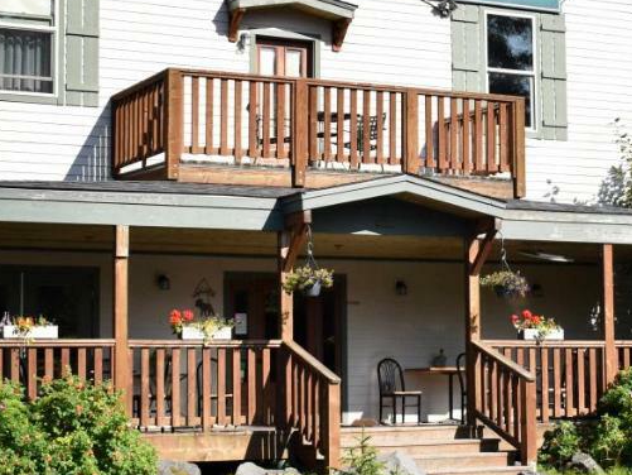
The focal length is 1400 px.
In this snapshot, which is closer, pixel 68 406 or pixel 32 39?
pixel 68 406

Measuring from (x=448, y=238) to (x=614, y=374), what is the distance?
101 inches

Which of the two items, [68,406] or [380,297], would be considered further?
[380,297]

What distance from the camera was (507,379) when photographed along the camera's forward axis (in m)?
15.6

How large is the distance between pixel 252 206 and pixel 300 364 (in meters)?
1.75

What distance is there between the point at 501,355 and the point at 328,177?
2.86m

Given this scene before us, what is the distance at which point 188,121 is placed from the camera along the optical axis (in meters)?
17.2

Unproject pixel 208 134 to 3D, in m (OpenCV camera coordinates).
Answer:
(-1.17, -1.13, 15.65)

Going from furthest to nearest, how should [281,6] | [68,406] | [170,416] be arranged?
[281,6]
[170,416]
[68,406]

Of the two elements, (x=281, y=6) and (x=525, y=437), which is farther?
(x=281, y=6)

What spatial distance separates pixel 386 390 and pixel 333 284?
153 centimetres

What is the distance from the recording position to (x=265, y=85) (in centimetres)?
1641

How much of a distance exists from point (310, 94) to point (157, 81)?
1.73m

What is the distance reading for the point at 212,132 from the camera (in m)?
16.1

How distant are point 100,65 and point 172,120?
2285 mm

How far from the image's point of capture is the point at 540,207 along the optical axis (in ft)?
53.0

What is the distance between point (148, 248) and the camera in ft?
57.4

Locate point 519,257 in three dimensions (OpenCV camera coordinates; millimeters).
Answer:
(2732, 264, 18717)

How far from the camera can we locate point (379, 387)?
60.1 ft

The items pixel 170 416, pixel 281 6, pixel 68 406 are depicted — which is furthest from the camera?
pixel 281 6

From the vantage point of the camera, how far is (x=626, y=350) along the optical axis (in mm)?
16529

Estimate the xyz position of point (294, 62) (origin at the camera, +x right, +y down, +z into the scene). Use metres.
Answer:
(-0.27, -2.28, 18.38)

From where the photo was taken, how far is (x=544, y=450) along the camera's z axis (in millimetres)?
15785
